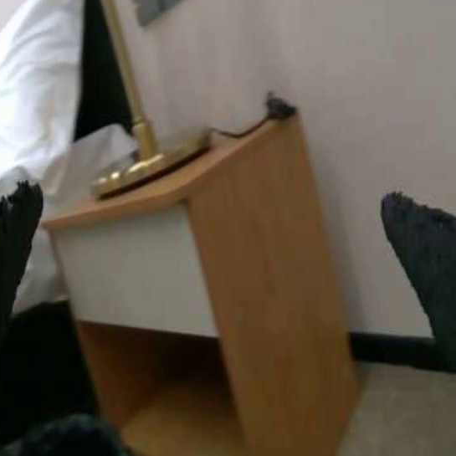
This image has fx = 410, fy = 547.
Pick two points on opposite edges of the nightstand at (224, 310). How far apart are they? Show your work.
Actual size ≈ 49.6 cm
Edges: (81, 345), (337, 283)
Apparent size = √((337 − 81)² + (345 − 283)²) = 263 px
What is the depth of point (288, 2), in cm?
75.2
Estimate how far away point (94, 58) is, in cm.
105.6
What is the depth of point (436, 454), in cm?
61.6
